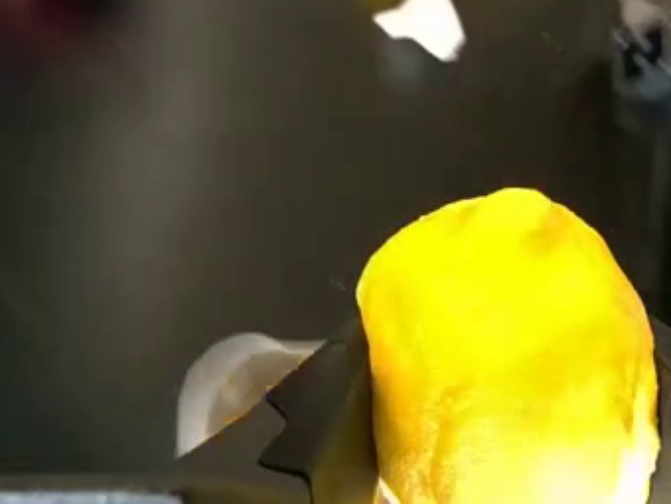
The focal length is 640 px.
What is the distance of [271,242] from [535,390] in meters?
0.24

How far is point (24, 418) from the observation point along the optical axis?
26.5 cm

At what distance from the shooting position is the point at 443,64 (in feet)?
1.22

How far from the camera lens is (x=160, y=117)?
0.31 m

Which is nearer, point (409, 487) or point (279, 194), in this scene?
point (409, 487)

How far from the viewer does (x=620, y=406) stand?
7.6 centimetres

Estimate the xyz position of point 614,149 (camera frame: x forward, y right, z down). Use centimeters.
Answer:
(40.5, 18.7, -6.9)

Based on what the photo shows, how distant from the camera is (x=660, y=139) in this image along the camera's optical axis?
390 mm

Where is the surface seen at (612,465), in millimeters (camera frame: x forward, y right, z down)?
(76, 35, 27)

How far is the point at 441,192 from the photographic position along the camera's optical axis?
35.1 centimetres

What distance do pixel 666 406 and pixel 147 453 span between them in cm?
23.9

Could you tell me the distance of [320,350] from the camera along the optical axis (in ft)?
0.30

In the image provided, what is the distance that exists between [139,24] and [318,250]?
135mm

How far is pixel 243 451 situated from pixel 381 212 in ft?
0.91

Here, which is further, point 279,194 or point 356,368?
point 279,194

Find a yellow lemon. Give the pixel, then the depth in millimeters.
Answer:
(512, 382), 77 millimeters

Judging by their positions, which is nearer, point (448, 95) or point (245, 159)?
point (245, 159)

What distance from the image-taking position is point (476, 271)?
0.279ft
